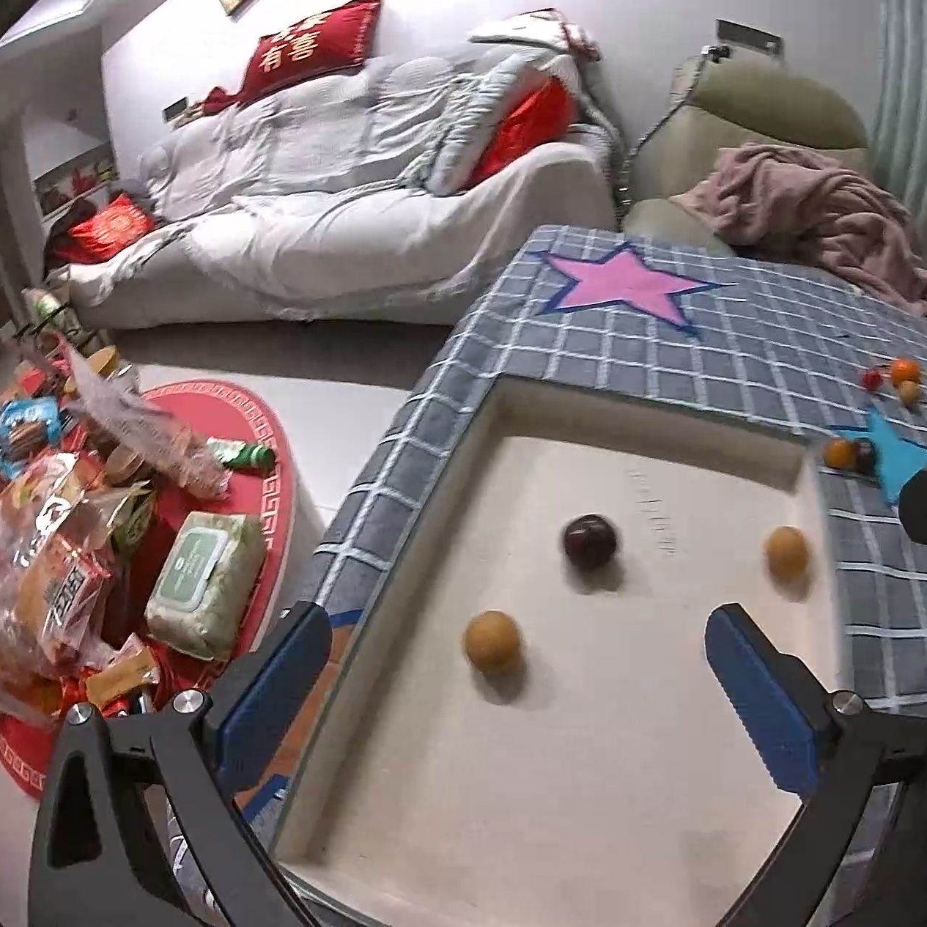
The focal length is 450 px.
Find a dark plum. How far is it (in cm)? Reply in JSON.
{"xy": [590, 539], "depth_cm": 20.9}
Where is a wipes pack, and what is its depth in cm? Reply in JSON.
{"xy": [205, 569], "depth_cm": 36.4}
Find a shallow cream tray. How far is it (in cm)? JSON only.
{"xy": [586, 818], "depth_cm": 14.3}
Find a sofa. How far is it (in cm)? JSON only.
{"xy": [337, 217], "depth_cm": 98.9}
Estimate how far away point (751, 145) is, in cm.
73.7
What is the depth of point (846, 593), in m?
0.20
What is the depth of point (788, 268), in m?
0.53
